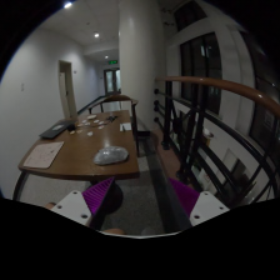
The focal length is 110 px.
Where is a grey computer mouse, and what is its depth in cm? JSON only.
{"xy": [111, 154], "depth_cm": 37.6}
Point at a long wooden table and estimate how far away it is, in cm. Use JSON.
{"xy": [78, 150], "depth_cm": 42.7}
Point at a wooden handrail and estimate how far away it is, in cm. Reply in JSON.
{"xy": [210, 81], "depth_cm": 38.1}
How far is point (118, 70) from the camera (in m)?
5.870
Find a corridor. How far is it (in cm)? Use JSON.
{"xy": [94, 69], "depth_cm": 488.4}
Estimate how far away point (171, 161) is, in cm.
123.9
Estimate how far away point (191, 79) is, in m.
0.536
